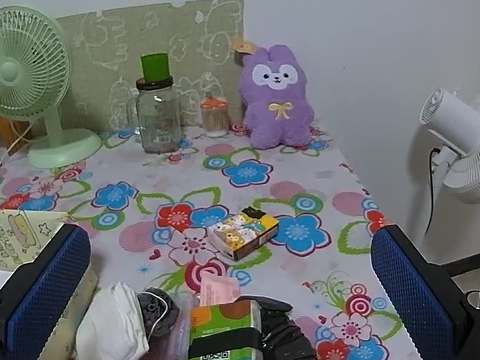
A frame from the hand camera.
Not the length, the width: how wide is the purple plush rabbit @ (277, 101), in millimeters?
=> 127mm.
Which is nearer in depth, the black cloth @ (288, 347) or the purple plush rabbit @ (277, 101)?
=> The black cloth.
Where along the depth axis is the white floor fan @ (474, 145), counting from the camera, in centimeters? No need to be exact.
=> 61cm.
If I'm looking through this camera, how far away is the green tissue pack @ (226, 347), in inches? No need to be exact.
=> 8in.
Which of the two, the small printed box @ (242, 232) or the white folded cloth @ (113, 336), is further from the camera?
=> The small printed box.
